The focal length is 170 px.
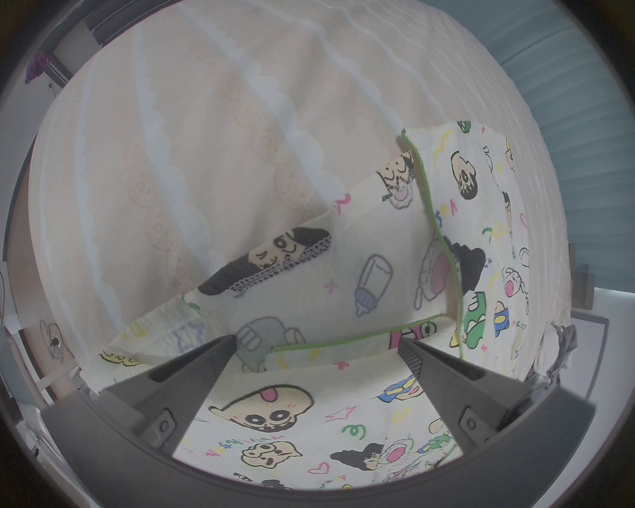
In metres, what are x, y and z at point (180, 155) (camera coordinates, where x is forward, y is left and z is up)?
(0.074, 0.078, 0.056)

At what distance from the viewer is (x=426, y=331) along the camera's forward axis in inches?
4.08

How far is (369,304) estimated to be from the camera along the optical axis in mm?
96

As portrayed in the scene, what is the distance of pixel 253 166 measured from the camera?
0.083 metres

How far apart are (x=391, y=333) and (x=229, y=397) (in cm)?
10.1

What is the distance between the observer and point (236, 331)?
0.272 feet

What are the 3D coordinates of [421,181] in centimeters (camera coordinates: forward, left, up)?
(10.1, -7.0, 4.9)

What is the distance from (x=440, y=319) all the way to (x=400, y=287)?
0.165 ft

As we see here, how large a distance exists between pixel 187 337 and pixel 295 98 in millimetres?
156

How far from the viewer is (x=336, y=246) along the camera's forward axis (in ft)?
0.300

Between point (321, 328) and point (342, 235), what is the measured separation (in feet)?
0.171

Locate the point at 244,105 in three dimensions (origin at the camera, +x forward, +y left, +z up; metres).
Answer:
(0.080, 0.045, 0.091)

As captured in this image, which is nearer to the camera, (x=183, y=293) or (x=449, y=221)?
(x=183, y=293)

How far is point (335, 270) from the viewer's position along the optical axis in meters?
0.091

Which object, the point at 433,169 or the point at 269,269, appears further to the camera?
the point at 433,169

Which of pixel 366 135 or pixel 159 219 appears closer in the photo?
pixel 159 219

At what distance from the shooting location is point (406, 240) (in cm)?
10.0

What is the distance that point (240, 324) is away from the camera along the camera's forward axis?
8.3cm

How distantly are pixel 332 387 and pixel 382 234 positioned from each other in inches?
3.55

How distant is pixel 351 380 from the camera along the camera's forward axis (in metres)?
0.082

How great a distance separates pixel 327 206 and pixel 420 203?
6.5 cm
